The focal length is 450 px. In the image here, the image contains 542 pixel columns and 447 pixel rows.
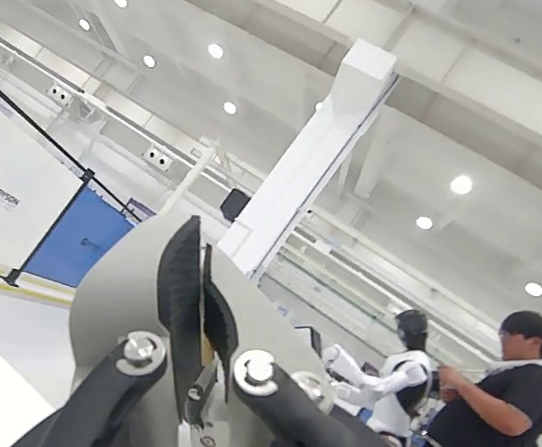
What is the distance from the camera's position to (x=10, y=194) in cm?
293.8

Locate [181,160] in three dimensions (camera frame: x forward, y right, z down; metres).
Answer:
(6.224, -1.260, -0.880)

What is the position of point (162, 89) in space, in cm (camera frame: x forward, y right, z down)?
(646.7, -157.6, -194.2)

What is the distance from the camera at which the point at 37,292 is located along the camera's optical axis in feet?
11.670

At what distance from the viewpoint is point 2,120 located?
2.558 meters

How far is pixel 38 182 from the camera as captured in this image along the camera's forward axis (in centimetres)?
313.7

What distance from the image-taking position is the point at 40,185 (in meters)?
3.164

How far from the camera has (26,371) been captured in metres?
2.177

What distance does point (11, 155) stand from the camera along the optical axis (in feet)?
9.095

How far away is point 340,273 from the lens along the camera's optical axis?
6.294m

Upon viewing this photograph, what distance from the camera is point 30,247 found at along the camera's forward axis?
3.432m
